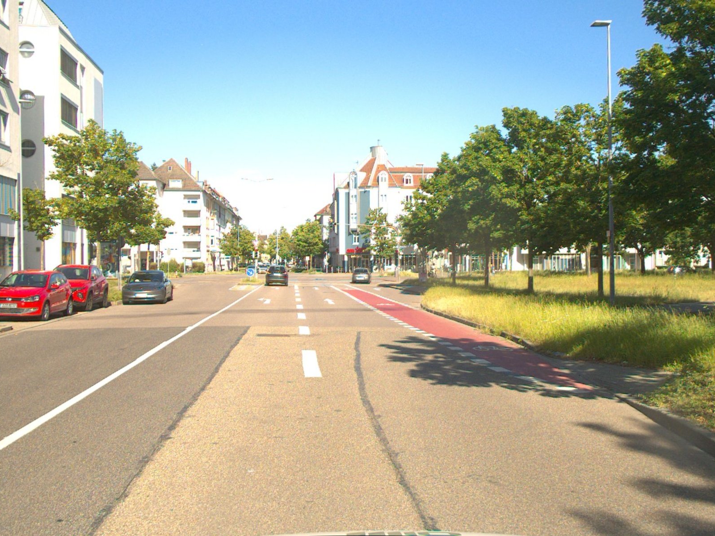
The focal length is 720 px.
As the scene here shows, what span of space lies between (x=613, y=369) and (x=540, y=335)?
3580 millimetres

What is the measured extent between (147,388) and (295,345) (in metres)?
5.21

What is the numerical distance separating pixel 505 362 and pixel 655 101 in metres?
10.6

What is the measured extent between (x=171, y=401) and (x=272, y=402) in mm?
1166

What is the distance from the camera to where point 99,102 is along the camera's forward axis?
65.9 metres

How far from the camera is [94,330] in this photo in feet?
59.9

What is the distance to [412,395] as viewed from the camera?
28.9 ft

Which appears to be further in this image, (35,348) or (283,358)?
(35,348)

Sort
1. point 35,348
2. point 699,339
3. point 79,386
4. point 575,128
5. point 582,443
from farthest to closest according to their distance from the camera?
point 575,128
point 35,348
point 699,339
point 79,386
point 582,443

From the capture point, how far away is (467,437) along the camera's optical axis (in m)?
6.65

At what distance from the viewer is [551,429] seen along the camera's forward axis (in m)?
7.00

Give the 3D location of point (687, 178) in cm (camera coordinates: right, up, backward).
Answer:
(1006, 258, -2184)

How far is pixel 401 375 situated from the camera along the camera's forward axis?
34.6 feet

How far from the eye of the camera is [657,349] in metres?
11.5

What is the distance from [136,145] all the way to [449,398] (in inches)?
1215

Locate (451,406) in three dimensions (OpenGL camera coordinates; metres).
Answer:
(1.06, -1.49, -8.11)

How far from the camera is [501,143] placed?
36.8m

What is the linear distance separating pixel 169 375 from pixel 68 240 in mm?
50809

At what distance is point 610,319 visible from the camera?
13.3 m

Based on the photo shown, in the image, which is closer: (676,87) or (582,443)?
(582,443)

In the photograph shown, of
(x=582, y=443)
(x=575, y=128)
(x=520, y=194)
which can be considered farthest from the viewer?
(x=520, y=194)

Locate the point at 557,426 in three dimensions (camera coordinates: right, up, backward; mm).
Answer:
(1956, -1485, -7065)
